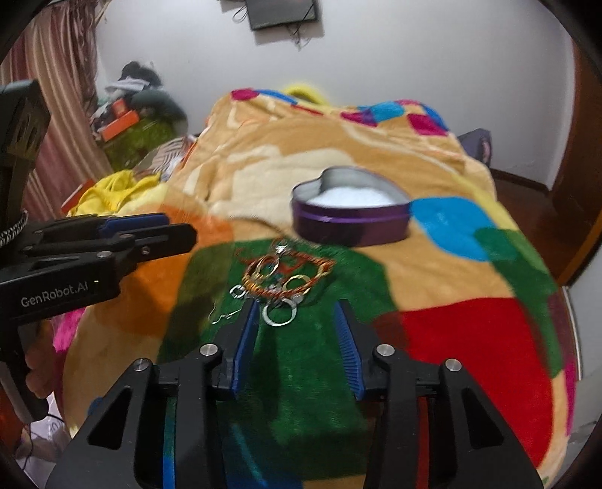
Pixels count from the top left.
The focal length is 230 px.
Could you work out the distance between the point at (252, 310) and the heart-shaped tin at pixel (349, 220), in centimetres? The estimated distance from the heart-shaped tin at pixel (349, 220) to the point at (252, 310) is 9.8 centimetres.
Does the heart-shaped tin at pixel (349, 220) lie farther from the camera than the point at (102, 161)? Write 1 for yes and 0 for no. 0
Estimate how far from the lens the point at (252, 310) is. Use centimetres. The distance from the camera to the point at (252, 310) is 11.0 centimetres.
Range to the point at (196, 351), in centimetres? The distance from the camera to the point at (196, 351) is 7.5 centimetres.
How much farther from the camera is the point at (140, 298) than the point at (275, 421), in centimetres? The depth gap between the point at (275, 421) and the farther point at (140, 298) is 4.5 centimetres.
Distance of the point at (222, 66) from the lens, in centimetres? From the lens, the point at (222, 66) is about 112.4 centimetres away.
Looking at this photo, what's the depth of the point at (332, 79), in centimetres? The depth of the point at (332, 79) is 109.0 centimetres.
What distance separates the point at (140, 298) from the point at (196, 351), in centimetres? The distance of the point at (140, 298) from the point at (196, 351) is about 9.7 centimetres.
